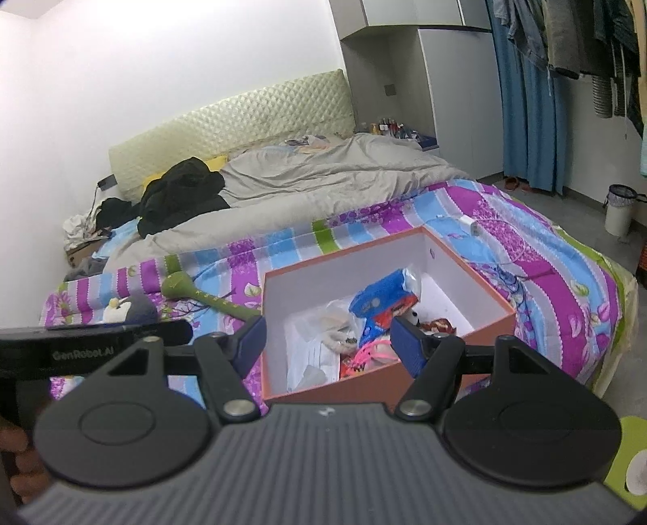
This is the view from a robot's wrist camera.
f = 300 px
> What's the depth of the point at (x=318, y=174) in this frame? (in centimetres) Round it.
117 centimetres
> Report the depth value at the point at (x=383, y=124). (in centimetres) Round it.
213 centimetres
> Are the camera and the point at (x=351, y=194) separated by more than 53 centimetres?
yes
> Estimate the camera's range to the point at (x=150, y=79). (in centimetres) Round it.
163 centimetres
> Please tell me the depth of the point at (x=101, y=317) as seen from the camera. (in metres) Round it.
0.76 metres
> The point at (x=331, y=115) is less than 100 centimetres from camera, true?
no
